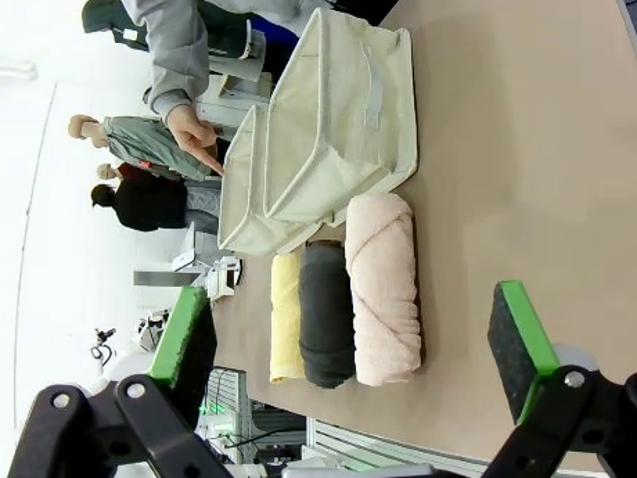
physical length of the pale pink towel seen at (380, 250) = 21.0 centimeters
